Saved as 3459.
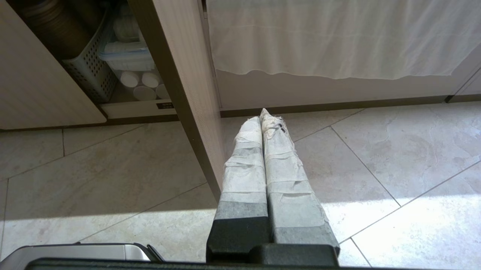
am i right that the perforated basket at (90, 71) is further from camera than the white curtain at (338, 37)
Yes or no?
Yes
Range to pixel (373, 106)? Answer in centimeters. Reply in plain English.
Its depth is about 90.6 cm.
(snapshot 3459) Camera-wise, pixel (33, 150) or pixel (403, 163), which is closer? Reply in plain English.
Should be pixel (403, 163).
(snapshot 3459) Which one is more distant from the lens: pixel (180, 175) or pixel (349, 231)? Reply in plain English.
The farther one is pixel (180, 175).
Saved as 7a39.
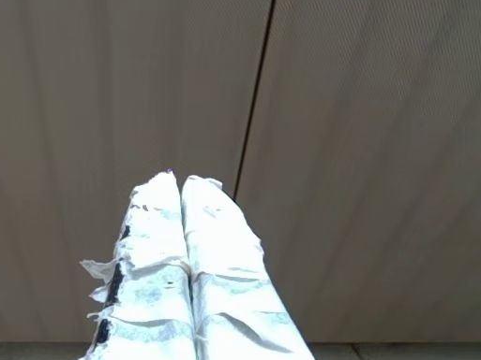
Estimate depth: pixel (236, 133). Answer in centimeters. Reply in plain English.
Roughly 44.7 cm from the viewpoint.
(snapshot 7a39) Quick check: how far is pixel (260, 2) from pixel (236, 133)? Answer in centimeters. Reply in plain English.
10.9 cm
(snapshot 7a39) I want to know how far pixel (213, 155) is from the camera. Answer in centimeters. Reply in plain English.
Somewhere near 46.3 cm.
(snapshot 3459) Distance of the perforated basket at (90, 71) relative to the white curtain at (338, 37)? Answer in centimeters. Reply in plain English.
It's about 78.1 cm.
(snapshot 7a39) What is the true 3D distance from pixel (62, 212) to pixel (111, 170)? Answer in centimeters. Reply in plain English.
approx 7.2 cm
